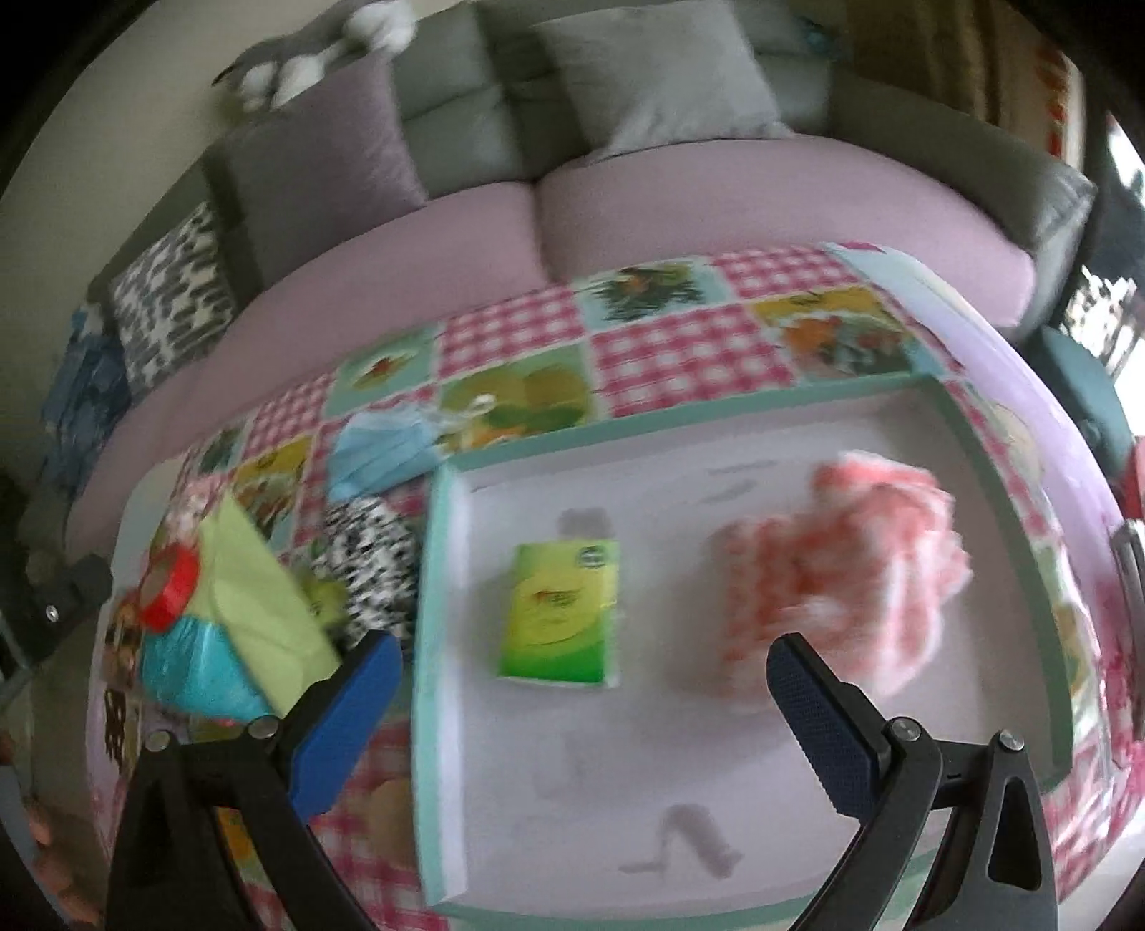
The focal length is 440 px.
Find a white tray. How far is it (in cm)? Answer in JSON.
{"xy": [444, 644], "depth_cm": 19.9}
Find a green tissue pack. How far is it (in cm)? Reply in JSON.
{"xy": [562, 609], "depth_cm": 18.0}
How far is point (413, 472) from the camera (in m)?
0.26
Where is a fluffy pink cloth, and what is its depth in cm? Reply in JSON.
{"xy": [845, 565], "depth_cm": 13.9}
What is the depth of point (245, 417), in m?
0.39
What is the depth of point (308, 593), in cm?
22.1
